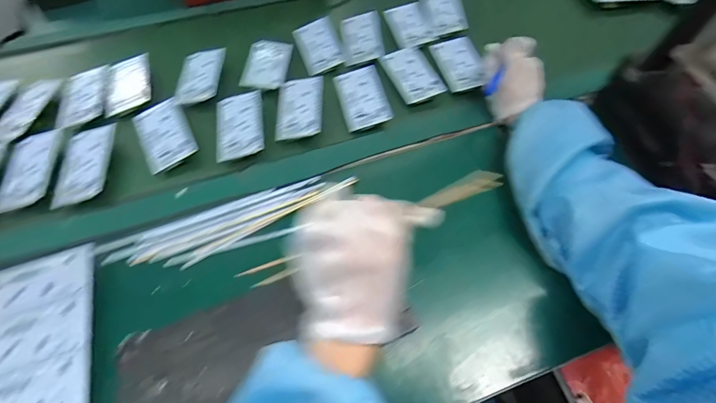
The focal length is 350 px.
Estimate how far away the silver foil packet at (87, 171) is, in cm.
45.2
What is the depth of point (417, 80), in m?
0.527
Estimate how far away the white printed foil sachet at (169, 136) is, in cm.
47.8
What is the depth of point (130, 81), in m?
0.527
